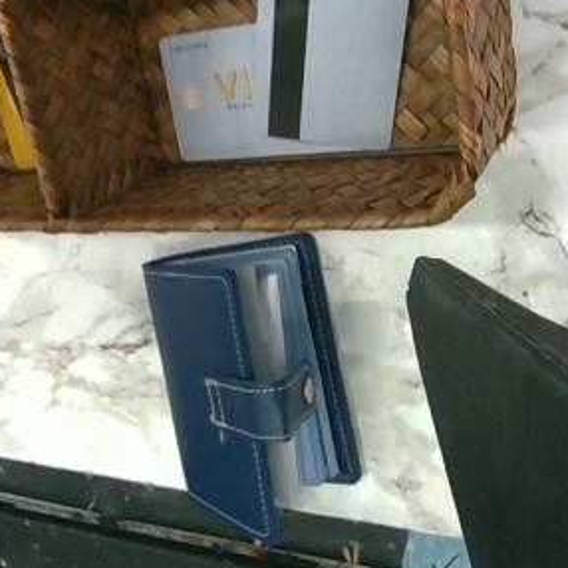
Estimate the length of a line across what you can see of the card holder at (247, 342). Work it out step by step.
True span ~ 7.4 cm
Opposite edges: (171, 410), (340, 376)
Span in pixels = sqrt((340 - 171)**2 + (410 - 376)**2) = 172 px
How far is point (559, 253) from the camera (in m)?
0.272
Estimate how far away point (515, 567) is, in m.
0.099
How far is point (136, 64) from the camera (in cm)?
33.3
